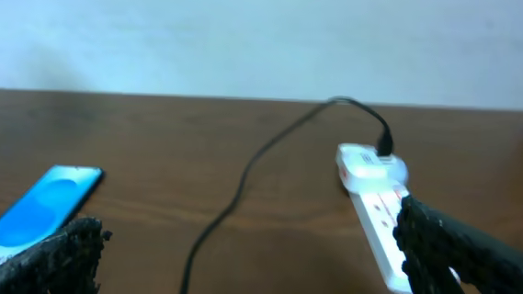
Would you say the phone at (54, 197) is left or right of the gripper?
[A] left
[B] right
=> A
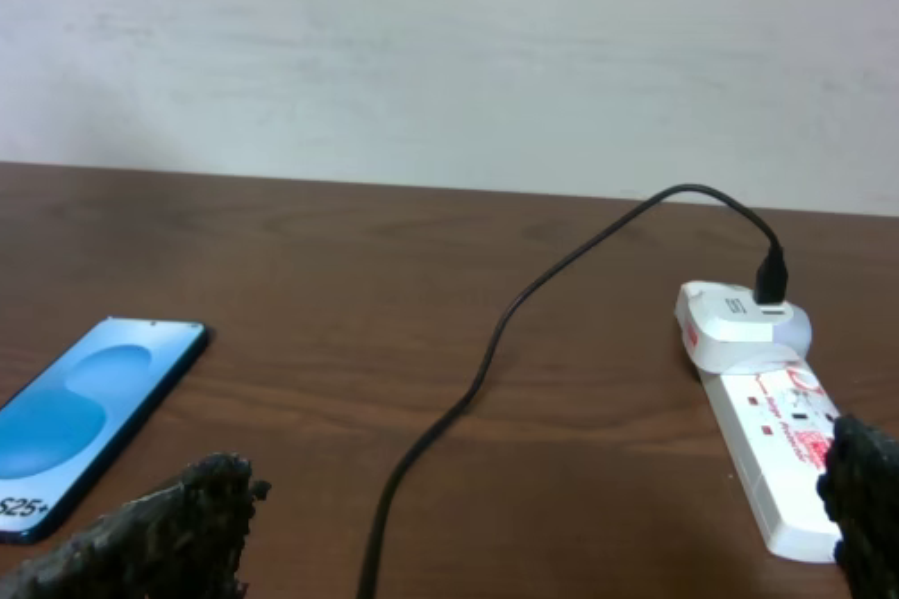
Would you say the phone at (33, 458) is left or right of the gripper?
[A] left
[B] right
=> A
